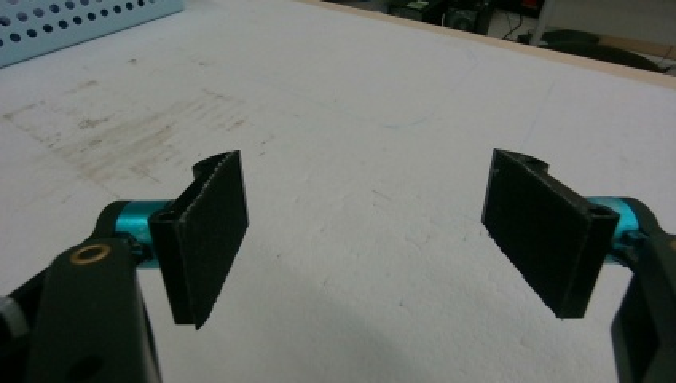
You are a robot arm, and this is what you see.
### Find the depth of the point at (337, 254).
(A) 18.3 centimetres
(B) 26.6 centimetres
(A)

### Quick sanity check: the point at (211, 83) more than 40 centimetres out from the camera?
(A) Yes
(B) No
(B)

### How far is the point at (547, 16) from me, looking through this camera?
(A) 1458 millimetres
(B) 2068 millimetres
(A)

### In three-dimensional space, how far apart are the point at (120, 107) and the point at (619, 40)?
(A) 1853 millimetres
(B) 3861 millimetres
(A)

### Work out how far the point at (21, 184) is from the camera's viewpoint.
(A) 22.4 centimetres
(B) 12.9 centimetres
(A)

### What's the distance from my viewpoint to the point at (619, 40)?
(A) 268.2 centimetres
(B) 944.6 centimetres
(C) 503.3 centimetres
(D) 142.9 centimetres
(D)

